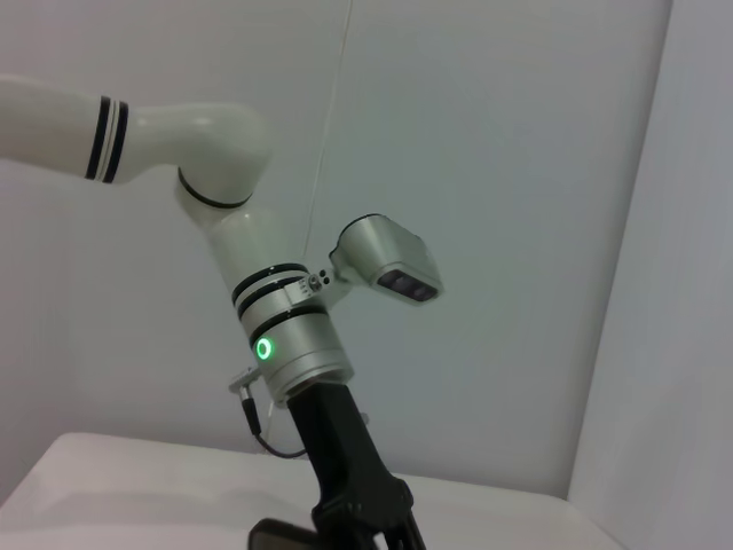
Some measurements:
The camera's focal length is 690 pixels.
The spot at pixel (562, 105) lies at roughly 817 mm from the camera.
The direct distance between the spot at pixel (132, 191) and the spot at pixel (105, 320) works out to 142 mm.
The camera's distance to the spot at pixel (321, 180) comes out to 772 mm.
The direct distance between the spot at pixel (54, 117) and the spot at pixel (321, 180) works out to 375 mm.
